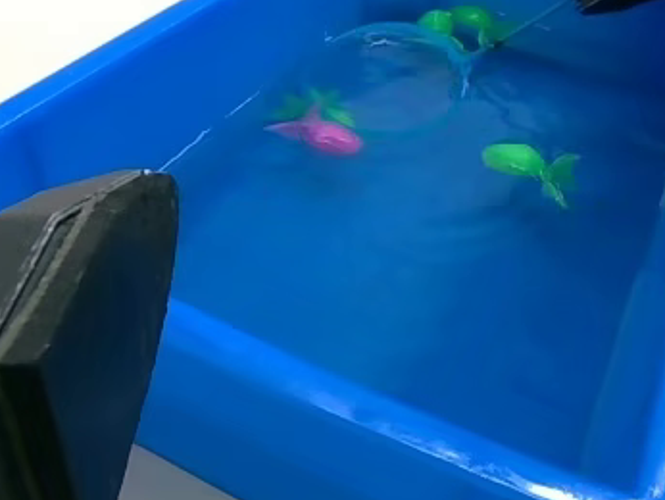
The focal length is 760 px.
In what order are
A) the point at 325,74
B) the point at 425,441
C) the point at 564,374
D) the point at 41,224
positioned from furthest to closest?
the point at 325,74
the point at 564,374
the point at 425,441
the point at 41,224

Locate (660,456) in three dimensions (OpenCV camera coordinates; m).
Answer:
(0.043, 0.027, 0.097)

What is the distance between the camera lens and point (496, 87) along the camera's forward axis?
33.0cm

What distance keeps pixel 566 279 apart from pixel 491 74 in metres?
0.14

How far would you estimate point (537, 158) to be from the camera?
28.5cm

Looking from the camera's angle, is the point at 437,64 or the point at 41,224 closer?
the point at 41,224

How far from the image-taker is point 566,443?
0.644 ft

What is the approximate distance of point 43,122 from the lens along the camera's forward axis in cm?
20.3

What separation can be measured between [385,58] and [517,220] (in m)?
0.12

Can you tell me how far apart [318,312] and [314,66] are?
140 mm

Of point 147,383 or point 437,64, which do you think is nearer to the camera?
point 147,383

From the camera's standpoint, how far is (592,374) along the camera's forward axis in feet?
0.70

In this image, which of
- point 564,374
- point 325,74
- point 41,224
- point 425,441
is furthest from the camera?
point 325,74

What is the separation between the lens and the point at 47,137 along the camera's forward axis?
0.21 meters

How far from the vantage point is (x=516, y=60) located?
34.5 cm

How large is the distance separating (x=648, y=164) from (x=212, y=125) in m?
0.17

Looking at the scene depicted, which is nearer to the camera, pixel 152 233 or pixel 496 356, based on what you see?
pixel 152 233

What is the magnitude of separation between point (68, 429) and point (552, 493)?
2.63 inches

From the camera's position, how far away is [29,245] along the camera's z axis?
6.9cm

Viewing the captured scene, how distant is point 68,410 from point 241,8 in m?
0.22

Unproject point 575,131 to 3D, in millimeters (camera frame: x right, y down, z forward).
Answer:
(100, -49, 304)

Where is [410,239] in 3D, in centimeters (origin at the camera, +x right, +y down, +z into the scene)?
(2.6, -0.4, 25.5)

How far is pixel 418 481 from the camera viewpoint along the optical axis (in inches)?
5.31
